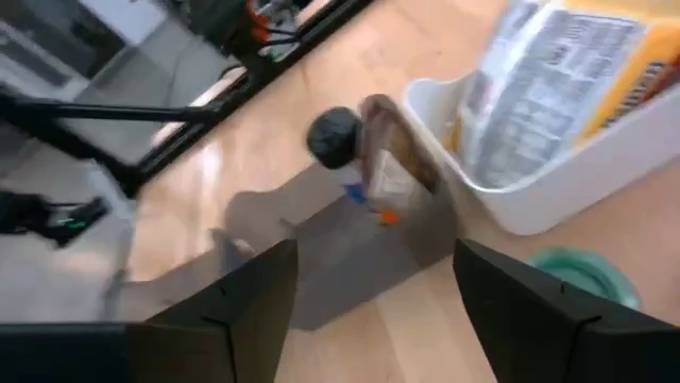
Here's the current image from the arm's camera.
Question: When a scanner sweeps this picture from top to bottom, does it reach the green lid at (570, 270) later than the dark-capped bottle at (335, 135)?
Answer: yes

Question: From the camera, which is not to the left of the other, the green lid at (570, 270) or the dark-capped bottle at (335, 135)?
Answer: the green lid

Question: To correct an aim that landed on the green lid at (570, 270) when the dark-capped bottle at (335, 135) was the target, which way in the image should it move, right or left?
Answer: left

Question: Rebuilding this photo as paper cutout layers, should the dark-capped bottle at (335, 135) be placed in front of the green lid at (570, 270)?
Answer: no

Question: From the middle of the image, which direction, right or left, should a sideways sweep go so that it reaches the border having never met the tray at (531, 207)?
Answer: left

